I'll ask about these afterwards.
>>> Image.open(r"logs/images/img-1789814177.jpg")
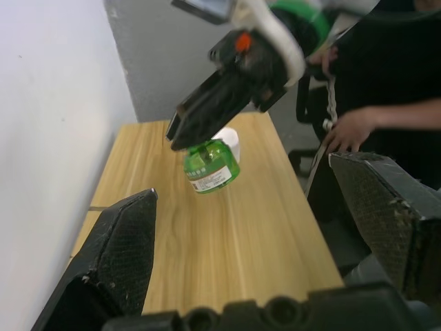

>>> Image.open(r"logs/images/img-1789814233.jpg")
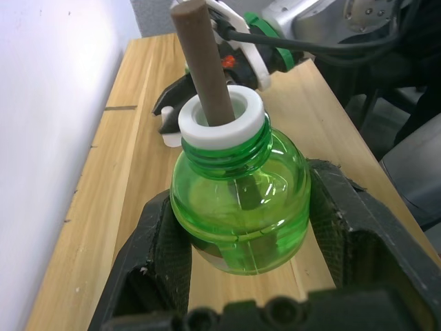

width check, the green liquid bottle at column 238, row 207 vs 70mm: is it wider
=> No
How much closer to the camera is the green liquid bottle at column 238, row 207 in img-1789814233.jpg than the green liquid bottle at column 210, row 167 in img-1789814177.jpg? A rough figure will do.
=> 145mm
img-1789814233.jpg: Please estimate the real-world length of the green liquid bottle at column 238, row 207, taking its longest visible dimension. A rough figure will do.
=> 57mm
